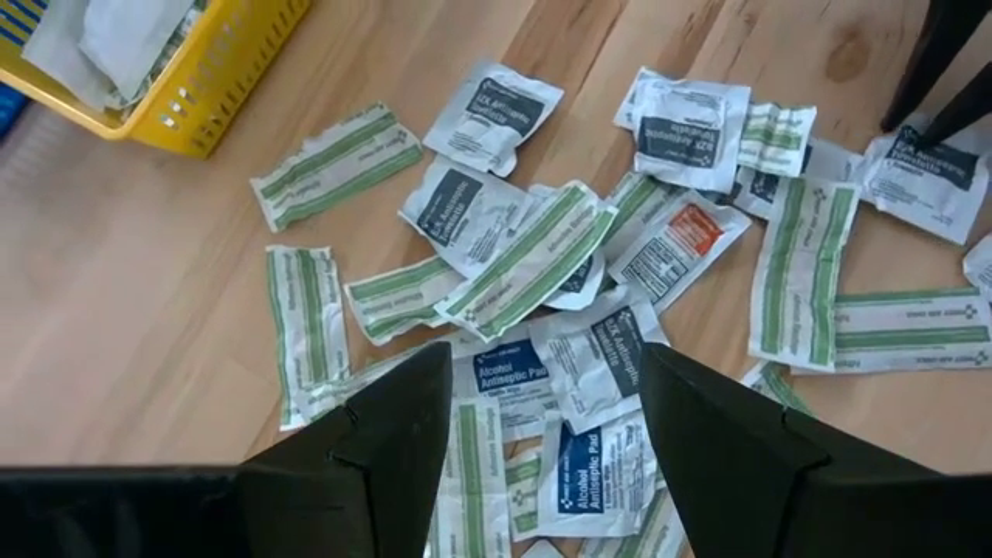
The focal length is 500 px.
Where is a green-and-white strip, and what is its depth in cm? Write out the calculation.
Position in the image: (366, 148)
Opposite edges: (261, 204), (405, 128)
Apparent span = sqrt((405 - 261)**2 + (204 - 128)**2) = 163 px
True span ~ 8.2 cm
Depth = focal length * true span / apparent span = 500 * 8.2 / 163 = 25.2 cm
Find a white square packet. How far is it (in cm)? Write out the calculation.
Position in the image: (501, 106)
Opposite edges: (462, 162), (521, 75)
Apparent span = sqrt((521 - 462)**2 + (162 - 75)**2) = 105 px
True span ~ 5.4 cm
Depth = focal length * true span / apparent span = 500 * 5.4 / 105 = 25.7 cm
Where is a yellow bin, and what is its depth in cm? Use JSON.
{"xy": [183, 113], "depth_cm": 22.6}
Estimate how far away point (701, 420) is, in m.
0.077
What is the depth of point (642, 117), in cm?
23.9
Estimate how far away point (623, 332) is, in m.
0.220
